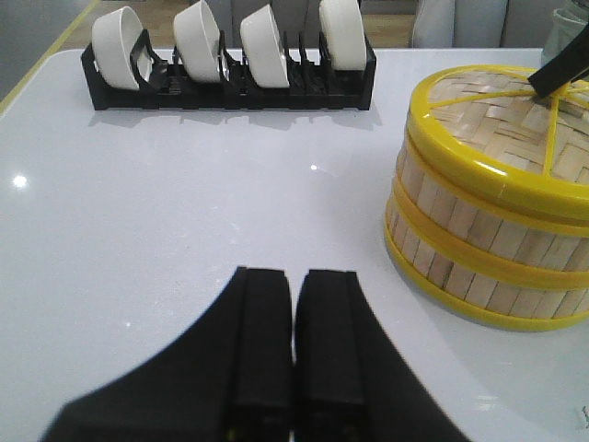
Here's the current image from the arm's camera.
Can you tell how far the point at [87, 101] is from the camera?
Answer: Approximately 0.671 m
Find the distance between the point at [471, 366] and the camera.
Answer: Approximately 0.367 m
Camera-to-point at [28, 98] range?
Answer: Approximately 0.672 m
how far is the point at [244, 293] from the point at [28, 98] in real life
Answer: Approximately 0.708 m
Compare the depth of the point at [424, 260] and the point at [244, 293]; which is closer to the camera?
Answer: The point at [244, 293]
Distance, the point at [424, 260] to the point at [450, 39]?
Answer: Approximately 0.722 m
